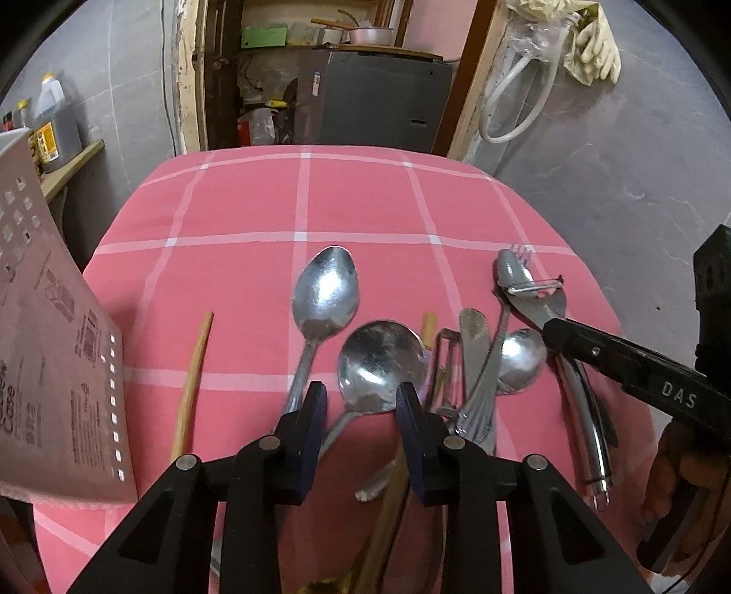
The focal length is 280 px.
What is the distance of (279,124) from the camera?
1.218m

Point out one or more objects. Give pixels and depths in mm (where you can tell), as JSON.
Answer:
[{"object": "table knife", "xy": [473, 338], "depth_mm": 162}, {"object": "small spoon", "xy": [521, 357], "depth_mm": 143}, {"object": "wooden chopstick", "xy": [194, 370], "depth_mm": 124}, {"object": "larger oval spoon", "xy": [325, 293], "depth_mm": 147}, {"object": "pink checked cloth", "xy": [256, 201], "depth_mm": 199}, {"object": "perforated pink-grey holder", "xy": [60, 366]}]

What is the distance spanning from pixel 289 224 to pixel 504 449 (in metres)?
0.198

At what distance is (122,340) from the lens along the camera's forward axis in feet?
0.407

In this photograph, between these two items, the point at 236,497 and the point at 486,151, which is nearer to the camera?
the point at 236,497

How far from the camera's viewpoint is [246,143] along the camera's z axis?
1.158m

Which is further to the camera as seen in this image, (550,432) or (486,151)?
(486,151)

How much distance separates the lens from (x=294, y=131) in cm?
117.3

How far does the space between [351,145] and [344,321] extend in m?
0.989

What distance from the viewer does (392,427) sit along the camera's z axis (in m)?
0.127

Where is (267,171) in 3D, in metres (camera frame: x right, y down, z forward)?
(-0.084, -0.132, 0.218)

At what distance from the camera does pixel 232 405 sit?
0.121 m

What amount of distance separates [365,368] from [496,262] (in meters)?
0.140

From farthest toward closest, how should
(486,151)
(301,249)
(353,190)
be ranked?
(486,151), (353,190), (301,249)

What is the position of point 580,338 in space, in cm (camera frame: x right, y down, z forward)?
(12.1, 1.1, 12.1)

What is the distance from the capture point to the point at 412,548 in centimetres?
9.0

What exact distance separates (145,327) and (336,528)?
150 mm

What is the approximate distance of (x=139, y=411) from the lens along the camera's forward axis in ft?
0.348
